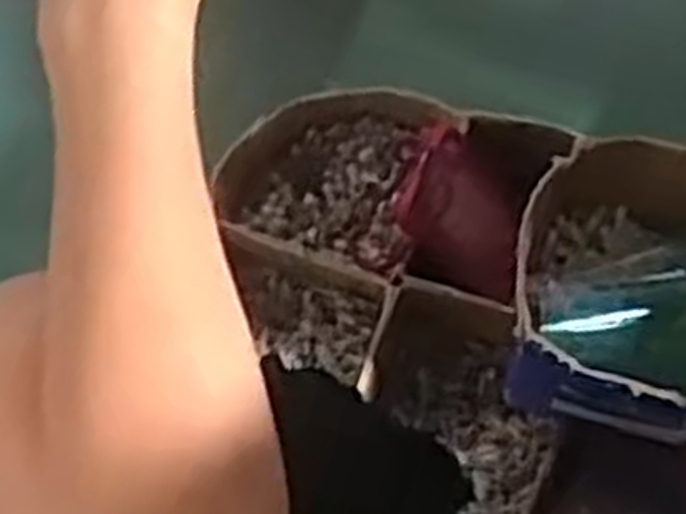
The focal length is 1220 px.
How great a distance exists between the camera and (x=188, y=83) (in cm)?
41.0

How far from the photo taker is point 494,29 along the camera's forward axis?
1.010 meters

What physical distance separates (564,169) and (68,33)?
1.205ft

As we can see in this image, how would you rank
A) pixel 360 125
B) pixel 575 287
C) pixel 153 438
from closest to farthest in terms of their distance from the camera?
1. pixel 153 438
2. pixel 575 287
3. pixel 360 125

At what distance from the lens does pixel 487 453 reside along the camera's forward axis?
79.3cm

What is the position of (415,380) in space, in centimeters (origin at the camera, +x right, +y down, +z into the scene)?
(5.0, 8.5, 85.2)

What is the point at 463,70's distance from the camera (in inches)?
41.13

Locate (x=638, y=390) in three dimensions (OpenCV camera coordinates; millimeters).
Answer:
(151, 68, 623)

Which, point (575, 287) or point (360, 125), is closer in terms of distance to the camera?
point (575, 287)

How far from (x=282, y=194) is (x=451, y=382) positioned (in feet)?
0.583

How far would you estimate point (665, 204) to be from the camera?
71.7 cm

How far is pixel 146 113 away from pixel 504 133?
47.5 centimetres

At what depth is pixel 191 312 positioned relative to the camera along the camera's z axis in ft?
1.282

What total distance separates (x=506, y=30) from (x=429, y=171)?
271mm

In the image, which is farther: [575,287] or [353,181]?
[353,181]

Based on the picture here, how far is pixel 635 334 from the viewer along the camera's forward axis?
661mm

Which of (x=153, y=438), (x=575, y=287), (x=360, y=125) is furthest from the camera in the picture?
(x=360, y=125)

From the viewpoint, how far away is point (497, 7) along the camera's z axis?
0.998 metres

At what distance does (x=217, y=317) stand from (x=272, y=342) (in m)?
0.443

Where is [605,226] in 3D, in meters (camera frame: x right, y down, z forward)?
(0.161, -0.019, 0.739)

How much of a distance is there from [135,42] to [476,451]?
0.462 meters

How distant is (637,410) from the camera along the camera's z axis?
2.140 feet
